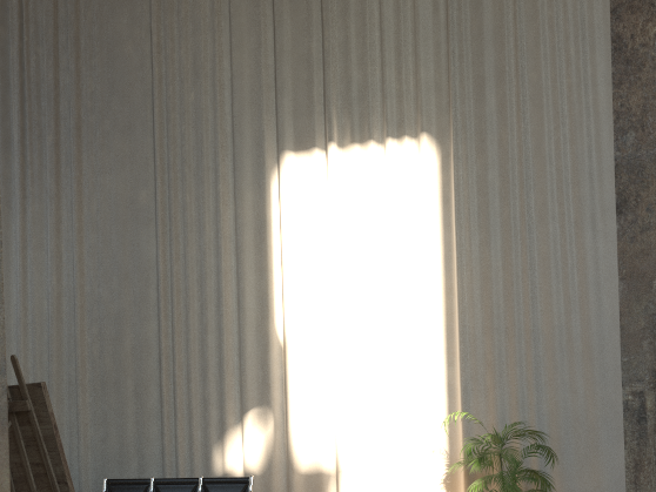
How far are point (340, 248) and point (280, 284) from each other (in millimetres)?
822

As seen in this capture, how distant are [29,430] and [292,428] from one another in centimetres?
688

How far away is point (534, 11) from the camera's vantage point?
11359mm

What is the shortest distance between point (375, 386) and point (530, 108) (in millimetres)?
3296

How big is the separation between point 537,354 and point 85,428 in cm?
545

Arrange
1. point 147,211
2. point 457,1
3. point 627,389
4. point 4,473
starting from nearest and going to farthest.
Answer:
1. point 4,473
2. point 627,389
3. point 457,1
4. point 147,211

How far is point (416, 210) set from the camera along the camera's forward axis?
11.5 metres

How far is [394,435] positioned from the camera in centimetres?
1110

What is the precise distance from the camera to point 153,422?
39.5 ft

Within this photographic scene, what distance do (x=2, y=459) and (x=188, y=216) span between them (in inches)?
321

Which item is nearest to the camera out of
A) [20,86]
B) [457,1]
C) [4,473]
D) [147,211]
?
[4,473]

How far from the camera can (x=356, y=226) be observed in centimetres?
1160

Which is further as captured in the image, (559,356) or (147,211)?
(147,211)

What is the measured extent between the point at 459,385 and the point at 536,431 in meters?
1.29

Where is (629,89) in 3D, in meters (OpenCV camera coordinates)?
(3.04, -1.53, 11.08)

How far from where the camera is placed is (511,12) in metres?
11.5

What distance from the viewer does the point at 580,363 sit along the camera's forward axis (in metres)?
10.6

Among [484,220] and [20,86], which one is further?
[20,86]

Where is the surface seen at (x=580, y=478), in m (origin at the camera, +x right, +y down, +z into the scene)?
(2.58, 2.36, 10.42)

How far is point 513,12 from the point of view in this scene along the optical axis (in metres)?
11.4

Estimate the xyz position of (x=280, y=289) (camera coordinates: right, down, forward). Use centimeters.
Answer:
(-54, 49, 1184)

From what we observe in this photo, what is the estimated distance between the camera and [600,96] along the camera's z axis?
11018 millimetres

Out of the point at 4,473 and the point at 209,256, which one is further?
the point at 209,256
